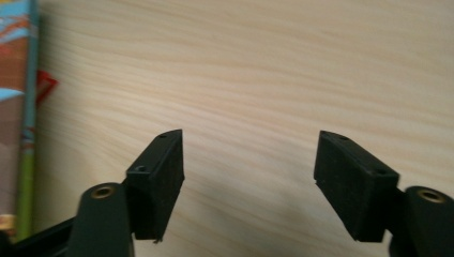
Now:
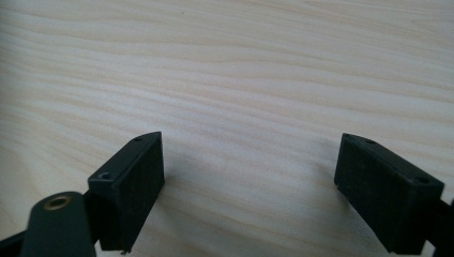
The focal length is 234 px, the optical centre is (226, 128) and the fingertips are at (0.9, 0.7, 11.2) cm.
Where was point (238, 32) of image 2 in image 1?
[261, 56]
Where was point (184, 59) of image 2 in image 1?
[215, 78]
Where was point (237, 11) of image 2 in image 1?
[260, 37]
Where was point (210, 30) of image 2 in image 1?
[237, 53]
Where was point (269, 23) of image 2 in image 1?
[288, 48]
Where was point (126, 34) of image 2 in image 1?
[167, 55]
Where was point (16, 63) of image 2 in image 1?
[79, 77]
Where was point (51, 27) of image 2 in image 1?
[104, 46]
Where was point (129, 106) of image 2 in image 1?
[170, 117]
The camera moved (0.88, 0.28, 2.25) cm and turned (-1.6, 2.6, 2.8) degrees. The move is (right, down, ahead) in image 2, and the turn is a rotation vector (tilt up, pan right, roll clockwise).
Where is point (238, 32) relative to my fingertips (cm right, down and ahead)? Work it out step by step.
Match in image 1: (261, 56)
Lens distortion: small
Without the rotation = (261, 56) rotated by (1.6, -2.6, -2.8) degrees = (247, 48)
Parallax in y = 48 − 32 = 16 px
Pixels from centre = 48 − 128 = -80 px
Depth = (focal length × move down − pixels from centre × move ahead) / parallax = (234 × 0.28 − (-80) × 2.25) / 16 = (65.52 − (-180)) / 16 = 245.52 / 16 = 15.3 cm
Right of the camera = (x − centre x) × depth / focal length = (238 − 226) × 15.3 / 234 = 0.8 cm
Down from the camera = (y − centre y) × depth / focal length = (32 − 128) × 15.3 / 234 = -6.3 cm
From the fingertips = (right, down, depth) − fingertips = (0.8, -6.3, 15.3) − (0.9, 0.7, 11.2) = (-0.1, -7.0, 4.1) cm
Between the fingers? no
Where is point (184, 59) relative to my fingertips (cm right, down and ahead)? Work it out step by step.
Match in image 1: (215, 78)
Lens distortion: small
Without the rotation = (215, 78) rotated by (1.6, -2.6, -2.8) degrees = (202, 72)
Parallax in x = 202 − 184 = 18 px
Pixels from centre = 202 − 226 = -24 px
Depth = (focal length × move right − pixels from centre × move ahead) / parallax = (234 × 0.88 − (-24) × 2.25) / 18 = (205.92 − (-54)) / 18 = 259.92 / 18 = 14.4 cm
Right of the camera = (x − centre x) × depth / focal length = (184 − 226) × 14.4 / 234 = -2.6 cm
Down from the camera = (y − centre y) × depth / focal length = (59 − 128) × 14.4 / 234 = -4.2 cm
From the fingertips = (right, down, depth) − fingertips = (-2.6, -4.2, 14.4) − (0.9, 0.7, 11.2) = (-3.5, -4.9, 3.2) cm
Between the fingers? no
